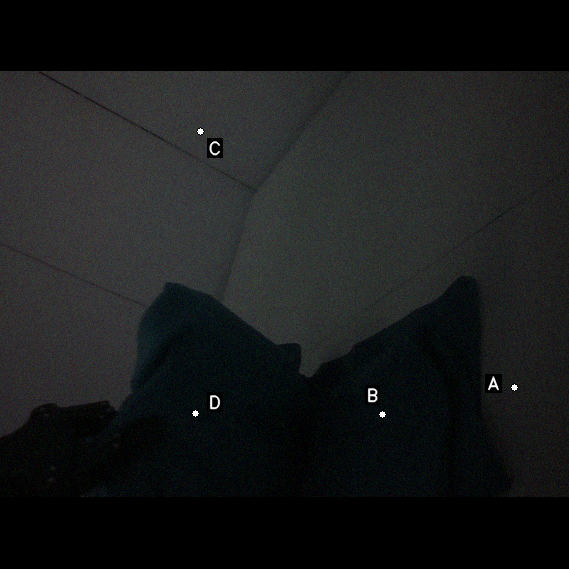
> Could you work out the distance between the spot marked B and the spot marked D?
14.5 centimeters
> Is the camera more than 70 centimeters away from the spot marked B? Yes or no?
No
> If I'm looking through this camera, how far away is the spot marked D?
43.1 centimeters
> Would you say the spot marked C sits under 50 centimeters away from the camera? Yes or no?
No
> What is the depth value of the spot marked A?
34.7 centimeters
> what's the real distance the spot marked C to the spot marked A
97.6 centimeters
